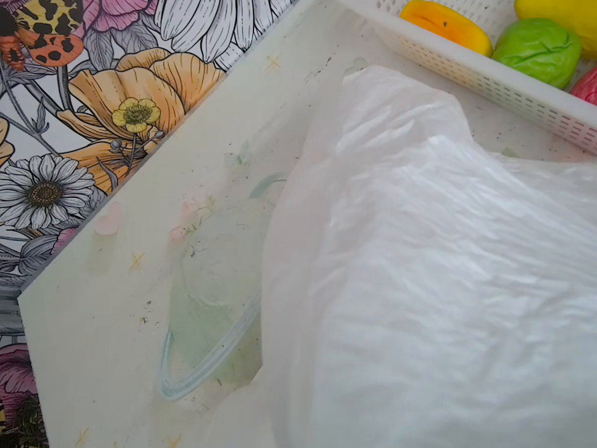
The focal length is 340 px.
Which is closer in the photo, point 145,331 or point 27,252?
point 145,331

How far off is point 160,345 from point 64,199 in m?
0.279

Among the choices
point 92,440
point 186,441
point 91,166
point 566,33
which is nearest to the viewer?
point 566,33

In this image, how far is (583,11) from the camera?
0.280m

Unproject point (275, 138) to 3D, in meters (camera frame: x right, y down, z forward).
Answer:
(-0.030, -0.111, 0.462)

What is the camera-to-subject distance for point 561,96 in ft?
0.750

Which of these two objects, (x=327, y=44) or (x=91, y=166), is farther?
(x=91, y=166)

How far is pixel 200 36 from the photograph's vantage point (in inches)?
19.50

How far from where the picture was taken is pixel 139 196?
0.540 m

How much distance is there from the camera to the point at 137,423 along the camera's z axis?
1.450 ft

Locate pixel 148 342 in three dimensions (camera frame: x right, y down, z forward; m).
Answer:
(-0.185, 0.134, 0.466)

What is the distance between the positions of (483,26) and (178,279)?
479 millimetres

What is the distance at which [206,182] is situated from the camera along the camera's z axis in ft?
1.619

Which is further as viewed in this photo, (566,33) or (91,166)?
(91,166)

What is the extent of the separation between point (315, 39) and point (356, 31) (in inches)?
2.47

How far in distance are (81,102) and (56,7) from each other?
0.378 feet

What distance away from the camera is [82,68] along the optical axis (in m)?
0.445

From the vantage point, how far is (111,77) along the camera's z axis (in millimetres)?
471

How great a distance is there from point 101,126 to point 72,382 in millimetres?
323

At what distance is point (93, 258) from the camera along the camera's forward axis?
1.789ft

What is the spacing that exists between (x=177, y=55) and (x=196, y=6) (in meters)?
0.071

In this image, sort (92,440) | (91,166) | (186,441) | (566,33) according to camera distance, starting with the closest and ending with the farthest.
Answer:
(566,33)
(186,441)
(92,440)
(91,166)

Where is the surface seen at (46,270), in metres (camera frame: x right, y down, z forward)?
(-0.387, 0.063, 0.580)
